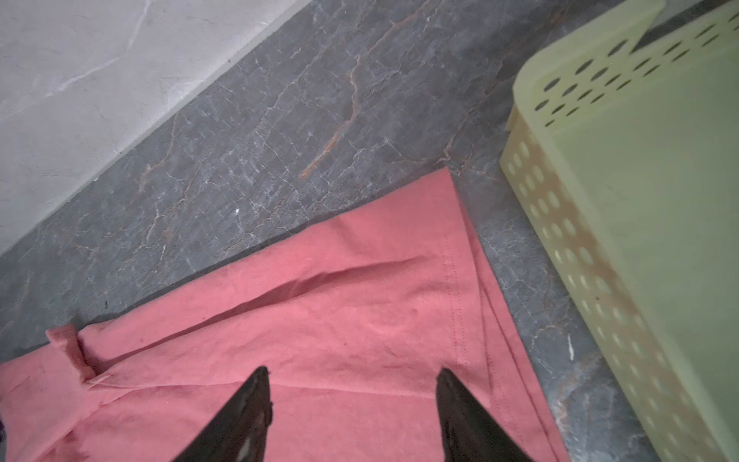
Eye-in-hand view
the basket at [640, 200] target offset from the jaw tips: Right 18.2 centimetres, then up 3.0 centimetres, then forward 9.0 centimetres.
